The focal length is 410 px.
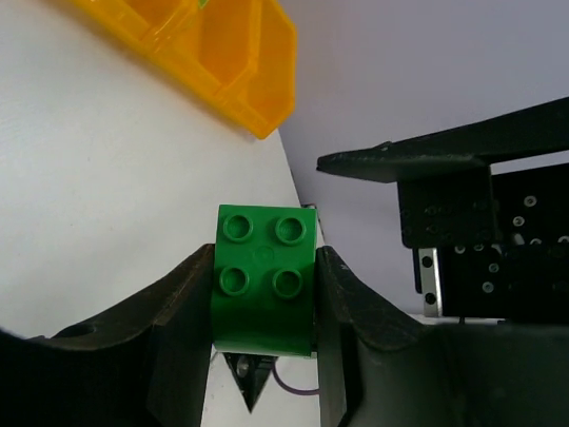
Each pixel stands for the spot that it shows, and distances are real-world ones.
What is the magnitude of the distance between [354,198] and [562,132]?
0.647 meters

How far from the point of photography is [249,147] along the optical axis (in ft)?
2.077

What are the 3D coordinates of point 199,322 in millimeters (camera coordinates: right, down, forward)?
(-23, 29, 111)

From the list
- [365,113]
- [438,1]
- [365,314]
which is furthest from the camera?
[365,113]

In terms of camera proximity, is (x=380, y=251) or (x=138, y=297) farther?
(x=380, y=251)

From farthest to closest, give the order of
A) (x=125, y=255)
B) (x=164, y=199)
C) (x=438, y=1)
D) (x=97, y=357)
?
(x=438, y=1) → (x=164, y=199) → (x=125, y=255) → (x=97, y=357)

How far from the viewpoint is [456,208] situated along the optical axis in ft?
0.690

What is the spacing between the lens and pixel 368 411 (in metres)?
0.061

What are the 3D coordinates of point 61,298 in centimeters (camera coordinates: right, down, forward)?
(-18.7, 7.2, 34.1)

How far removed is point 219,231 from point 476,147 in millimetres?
117

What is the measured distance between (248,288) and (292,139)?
684 millimetres

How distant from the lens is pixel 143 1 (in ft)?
1.348

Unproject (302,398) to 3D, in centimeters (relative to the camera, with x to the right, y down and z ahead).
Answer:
(3.3, 33.6, 75.4)

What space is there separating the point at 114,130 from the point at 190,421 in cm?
35.9

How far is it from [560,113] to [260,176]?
51.2 centimetres

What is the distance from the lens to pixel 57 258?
1.116 feet

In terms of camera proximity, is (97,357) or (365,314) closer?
(97,357)

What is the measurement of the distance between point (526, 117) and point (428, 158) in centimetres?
4.6

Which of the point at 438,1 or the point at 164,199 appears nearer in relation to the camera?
the point at 164,199

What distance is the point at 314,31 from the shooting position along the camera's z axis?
672 mm

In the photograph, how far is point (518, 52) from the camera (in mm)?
587

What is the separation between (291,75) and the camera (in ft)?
1.990

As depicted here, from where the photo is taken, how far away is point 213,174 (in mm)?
546
